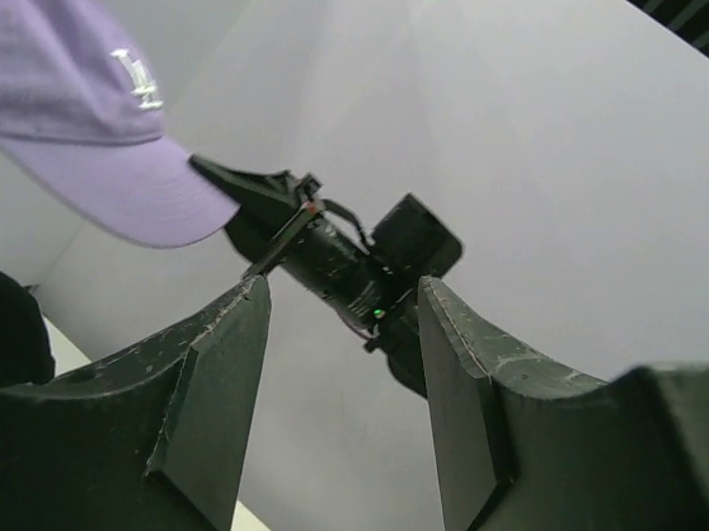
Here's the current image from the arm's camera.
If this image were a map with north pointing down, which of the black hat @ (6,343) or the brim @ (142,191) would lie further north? the black hat
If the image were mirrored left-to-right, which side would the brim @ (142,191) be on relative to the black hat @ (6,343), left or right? left
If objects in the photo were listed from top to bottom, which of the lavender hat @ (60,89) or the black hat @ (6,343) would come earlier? the lavender hat
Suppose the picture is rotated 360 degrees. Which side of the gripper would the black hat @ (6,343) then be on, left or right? left
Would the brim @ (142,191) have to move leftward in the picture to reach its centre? no
